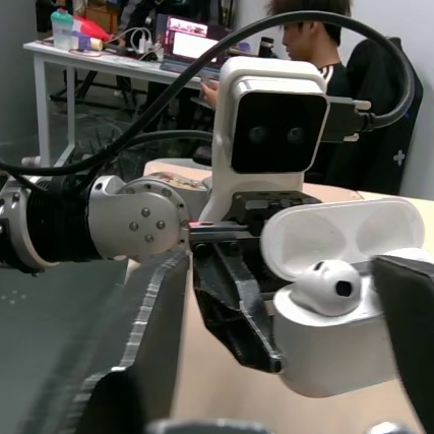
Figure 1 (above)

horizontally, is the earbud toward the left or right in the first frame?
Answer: Right
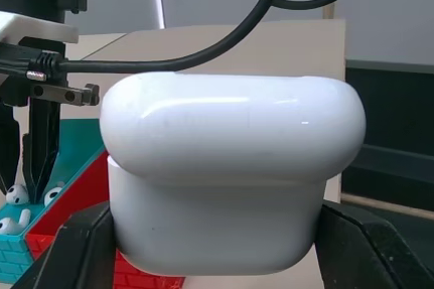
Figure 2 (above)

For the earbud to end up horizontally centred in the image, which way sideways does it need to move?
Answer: Right
